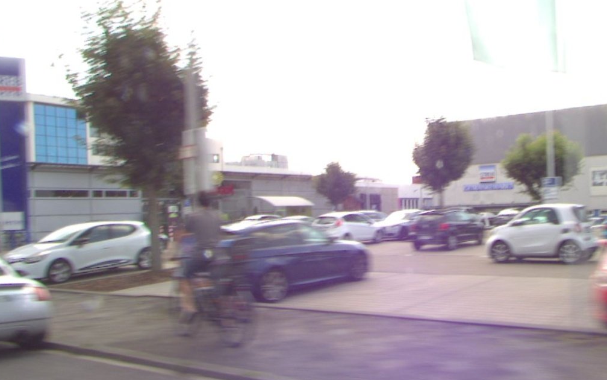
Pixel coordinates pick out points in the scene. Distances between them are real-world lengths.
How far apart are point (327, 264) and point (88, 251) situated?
792cm

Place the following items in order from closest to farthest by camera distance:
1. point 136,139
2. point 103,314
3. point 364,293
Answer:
point 103,314, point 364,293, point 136,139

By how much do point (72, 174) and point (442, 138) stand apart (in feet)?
87.2

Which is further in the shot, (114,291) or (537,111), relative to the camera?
(537,111)

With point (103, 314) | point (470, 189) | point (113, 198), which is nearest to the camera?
point (103, 314)

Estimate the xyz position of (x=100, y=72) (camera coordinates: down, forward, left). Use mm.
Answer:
(-2549, 14408, 4524)

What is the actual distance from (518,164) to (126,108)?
3138cm

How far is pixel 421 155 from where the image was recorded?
90.9ft

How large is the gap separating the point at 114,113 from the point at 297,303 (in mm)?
7519

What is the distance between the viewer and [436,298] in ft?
32.8

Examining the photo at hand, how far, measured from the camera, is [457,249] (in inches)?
849

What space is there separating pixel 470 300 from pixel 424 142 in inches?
724

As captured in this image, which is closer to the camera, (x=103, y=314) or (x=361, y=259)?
(x=103, y=314)

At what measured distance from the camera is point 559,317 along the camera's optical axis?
7687 millimetres

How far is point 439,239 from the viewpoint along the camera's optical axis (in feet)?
69.1

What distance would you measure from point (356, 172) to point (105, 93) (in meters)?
39.2

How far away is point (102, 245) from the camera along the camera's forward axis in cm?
1712

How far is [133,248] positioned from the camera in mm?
17852

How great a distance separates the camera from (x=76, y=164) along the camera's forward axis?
135ft

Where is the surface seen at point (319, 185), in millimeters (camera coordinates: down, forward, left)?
(-372, 51761, -1565)

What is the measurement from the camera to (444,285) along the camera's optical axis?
37.4ft

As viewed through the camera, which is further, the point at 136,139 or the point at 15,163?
the point at 15,163

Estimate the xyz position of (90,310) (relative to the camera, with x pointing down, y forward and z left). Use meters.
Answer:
(2.02, 10.83, 3.62)
